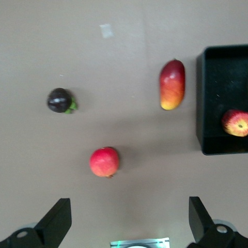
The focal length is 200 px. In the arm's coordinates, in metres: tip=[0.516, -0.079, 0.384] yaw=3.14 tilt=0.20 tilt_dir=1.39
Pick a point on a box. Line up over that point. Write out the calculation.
Box: pixel (202, 103)
Going straight down, the gripper lands at: (144, 108)
Gap right in the image ≈ 0.130 m
Gap up in the image ≈ 0.028 m
Image right, in the arm's axes = (cos(yaw), sin(yaw)) = (cos(3.14), sin(3.14)) = (-1.000, 0.002)
Image up, in the arm's axes = (-sin(yaw), cos(yaw)) = (-0.002, -1.000)
Move = gap right · image right + gap up · image up = 0.130 · (-1.000, 0.002) + 0.028 · (-0.002, -1.000) = (-0.130, -0.028) m
New position = tip + move = (0.516, -0.079) + (-0.130, -0.028) = (0.386, -0.107) m
Length of the move = √((-0.130)² + (-0.028)²) = 0.133 m
Lined up before moving (within 0.02 m)? 0.133 ≥ 0.02, so no
